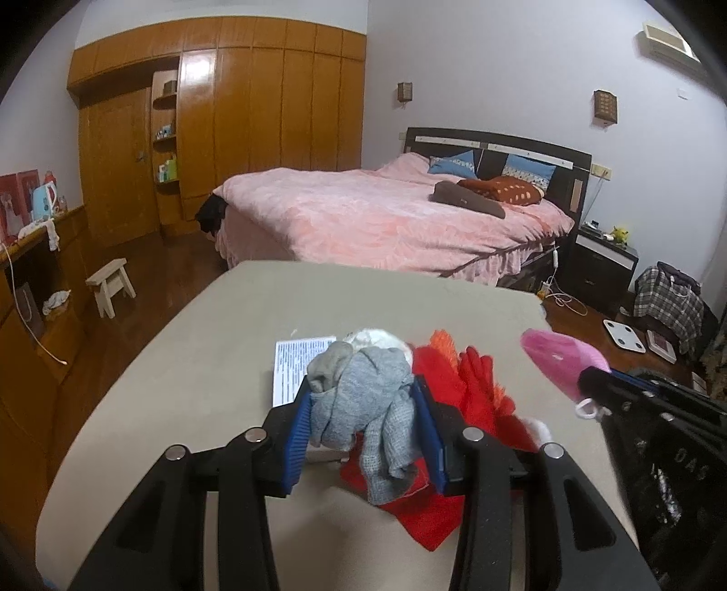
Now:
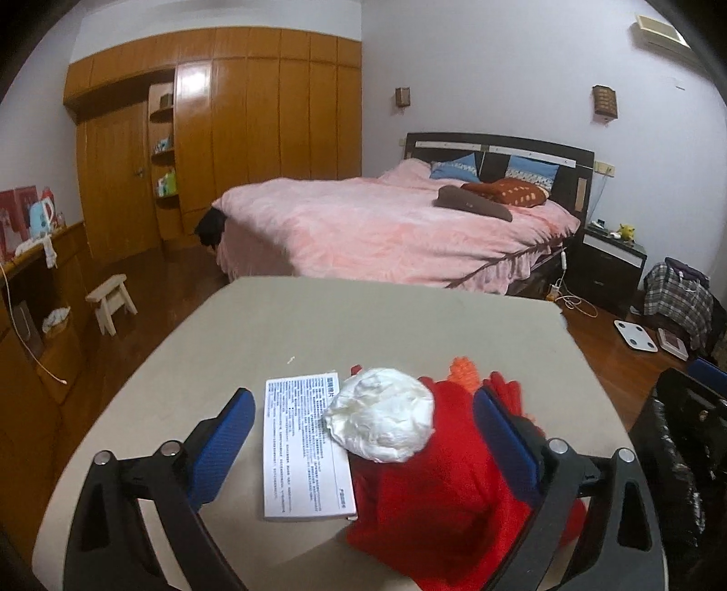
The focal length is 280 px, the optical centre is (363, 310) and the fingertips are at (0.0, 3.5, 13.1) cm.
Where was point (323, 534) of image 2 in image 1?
[319, 476]
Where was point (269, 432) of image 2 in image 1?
[278, 384]
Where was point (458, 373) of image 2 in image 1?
[436, 342]
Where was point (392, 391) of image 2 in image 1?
[379, 346]
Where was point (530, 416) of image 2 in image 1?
[501, 386]
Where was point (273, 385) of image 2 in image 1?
[282, 346]
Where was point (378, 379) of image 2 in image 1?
[369, 336]
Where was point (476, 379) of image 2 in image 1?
[453, 349]
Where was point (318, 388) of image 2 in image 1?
[320, 348]
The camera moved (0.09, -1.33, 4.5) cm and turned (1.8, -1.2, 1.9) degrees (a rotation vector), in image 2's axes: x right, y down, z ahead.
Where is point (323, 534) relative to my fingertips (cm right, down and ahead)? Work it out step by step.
In image 1: (319, 476)
Lens distortion: too large to triangulate
Depth ≈ 13.8 cm
Right of the camera ≈ -2.6 cm
Down from the camera ≈ 14.8 cm
Offset = (right, down, depth) − fingertips = (-2.6, 14.8, 13.8) − (0.0, 3.5, 13.1) = (-2.6, 11.3, 0.7) cm
If I closed now, would that point be between the fingertips? no
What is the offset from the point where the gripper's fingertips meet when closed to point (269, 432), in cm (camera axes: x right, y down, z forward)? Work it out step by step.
In image 1: (278, 384)
Lens distortion: too large to triangulate
Depth ≈ 16.6 cm
Right of the camera ≈ -6.3 cm
Down from the camera ≈ 8.1 cm
Offset = (right, down, depth) − fingertips = (-6.3, 8.1, 16.6) − (0.0, 3.5, 13.1) = (-6.3, 4.6, 3.5) cm
If I closed now, would that point be between the fingertips? no
